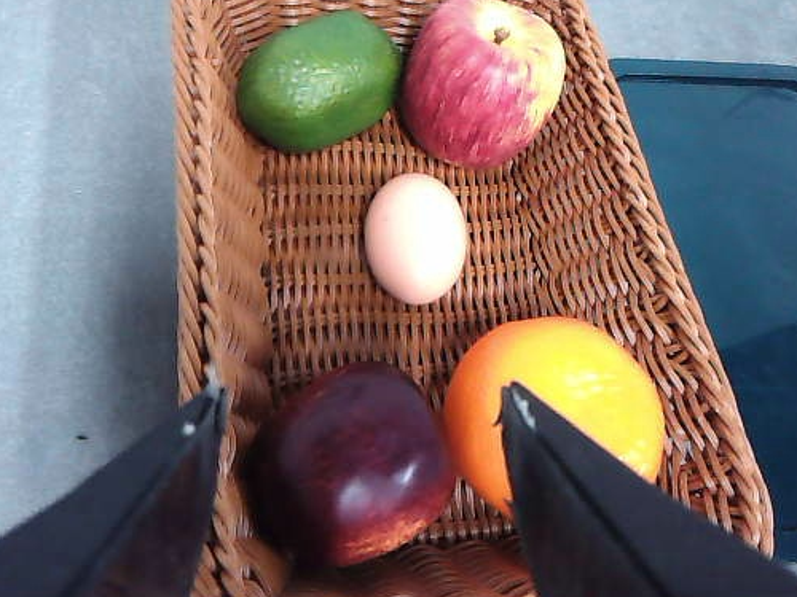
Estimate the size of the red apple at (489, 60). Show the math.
True size ≈ 7.4 cm
Edge pixels: (453, 161), (510, 6)
Apparent size = √((510 - 453)² + (161 - 6)²) = 165 px
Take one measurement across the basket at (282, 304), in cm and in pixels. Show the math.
True size ≈ 19.7 cm
Edge pixels: (179, 276), (682, 267)
Apparent size = √((682 - 179)² + (276 - 267)²) = 503 px
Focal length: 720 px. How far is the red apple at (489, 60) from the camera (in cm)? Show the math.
Distance from the camera = focal length × true size / apparent size = 720 × 7.4 / 165 = 32.3 cm
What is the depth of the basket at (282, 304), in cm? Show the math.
Distance from the camera = focal length × true size / apparent size = 720 × 19.7 / 503 = 28.2 cm
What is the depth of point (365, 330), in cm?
30.9
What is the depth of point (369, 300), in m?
0.316
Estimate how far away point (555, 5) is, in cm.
36.0
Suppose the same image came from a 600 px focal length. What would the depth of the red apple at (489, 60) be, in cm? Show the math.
Distance from the camera = focal length × true size / apparent size = 600 × 7.4 / 165 = 26.9 cm
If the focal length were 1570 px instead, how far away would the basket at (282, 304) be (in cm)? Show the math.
Distance from the camera = focal length × true size / apparent size = 1570 × 19.7 / 503 = 61.5 cm
